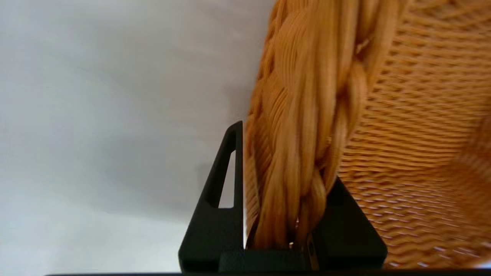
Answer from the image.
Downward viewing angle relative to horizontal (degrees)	54 deg
